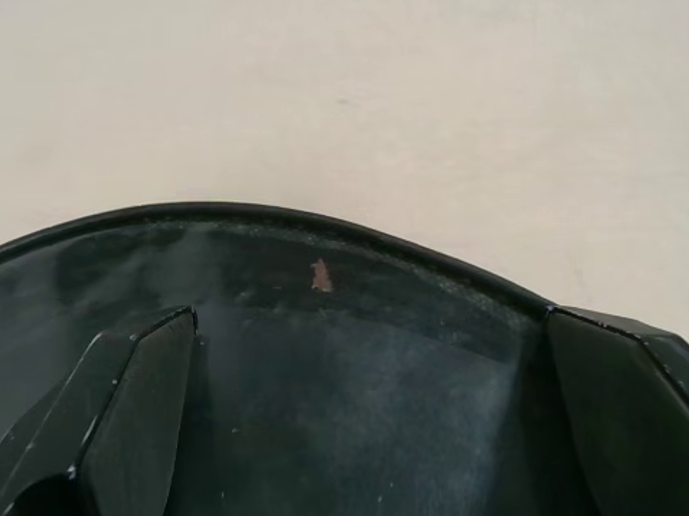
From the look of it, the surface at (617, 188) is 13.3 cm from the camera.
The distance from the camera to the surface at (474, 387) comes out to 10.0 cm.
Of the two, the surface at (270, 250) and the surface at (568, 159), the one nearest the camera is the surface at (270, 250).
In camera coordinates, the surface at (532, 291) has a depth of 11.1 cm.
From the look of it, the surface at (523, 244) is 12.6 cm from the camera.
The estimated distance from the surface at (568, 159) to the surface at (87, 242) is 11.4 cm.
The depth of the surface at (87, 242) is 12.4 cm.
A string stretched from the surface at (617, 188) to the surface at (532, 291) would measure 4.1 cm.
